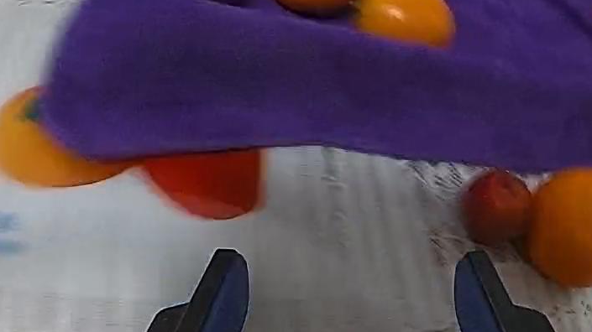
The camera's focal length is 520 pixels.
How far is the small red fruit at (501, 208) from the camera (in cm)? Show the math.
True span ≈ 2.2 cm
Edges: (461, 202), (529, 213)
Span in the image = √((529 - 461)² + (213 - 202)²) = 69 px
Depth = focal length × true span / span in the image = 520 × 2.2 / 69 = 16.6 cm
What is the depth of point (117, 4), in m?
0.131
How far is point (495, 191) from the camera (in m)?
0.157
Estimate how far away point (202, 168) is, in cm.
14.3
